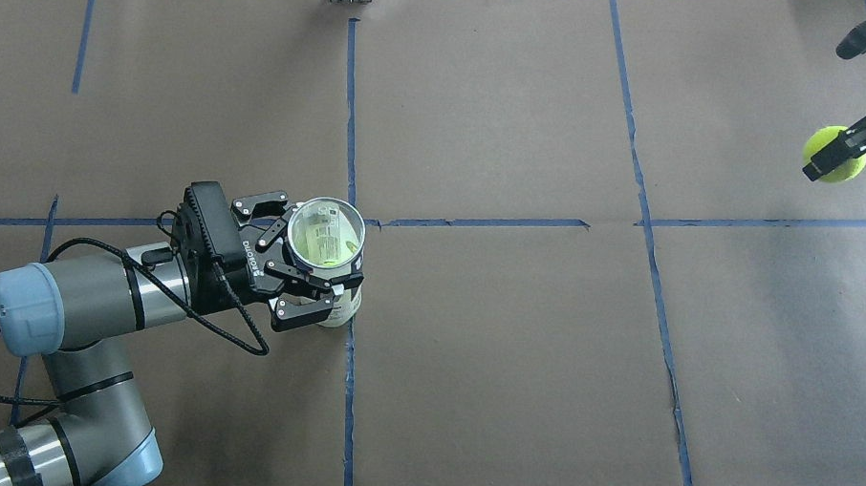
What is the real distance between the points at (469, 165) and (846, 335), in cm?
52.6
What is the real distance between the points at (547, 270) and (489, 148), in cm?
19.7
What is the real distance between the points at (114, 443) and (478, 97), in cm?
68.0
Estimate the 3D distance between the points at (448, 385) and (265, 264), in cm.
29.8
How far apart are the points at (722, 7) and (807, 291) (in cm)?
47.5
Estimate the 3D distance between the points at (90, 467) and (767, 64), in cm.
105.9
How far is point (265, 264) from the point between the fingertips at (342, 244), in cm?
9.3
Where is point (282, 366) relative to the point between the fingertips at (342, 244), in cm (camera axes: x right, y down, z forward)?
-7.9, 13.9, 12.6
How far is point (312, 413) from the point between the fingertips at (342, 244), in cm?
22.5
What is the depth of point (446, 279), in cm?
86.8
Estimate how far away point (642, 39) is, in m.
1.012
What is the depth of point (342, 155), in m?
0.935
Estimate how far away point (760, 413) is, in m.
0.812
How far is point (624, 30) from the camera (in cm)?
101.8
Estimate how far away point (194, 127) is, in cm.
94.4
